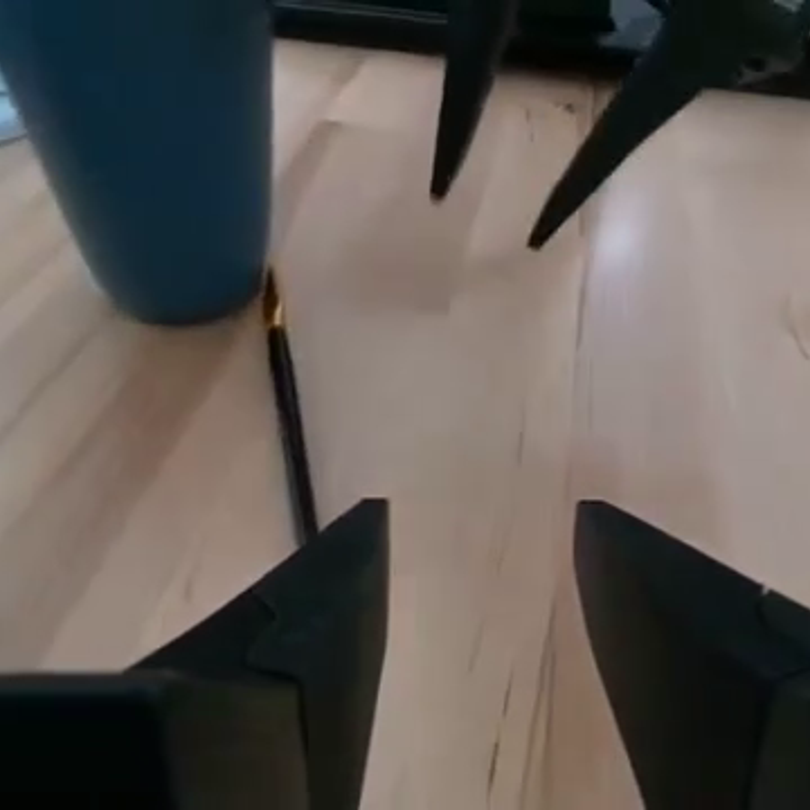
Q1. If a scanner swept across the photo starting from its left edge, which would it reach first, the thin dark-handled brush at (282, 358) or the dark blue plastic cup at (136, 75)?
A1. The dark blue plastic cup.

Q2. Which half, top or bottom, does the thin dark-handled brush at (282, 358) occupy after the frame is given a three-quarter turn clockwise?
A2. Bottom.

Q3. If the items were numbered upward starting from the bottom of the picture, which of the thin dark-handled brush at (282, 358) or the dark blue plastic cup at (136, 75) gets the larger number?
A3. The dark blue plastic cup.

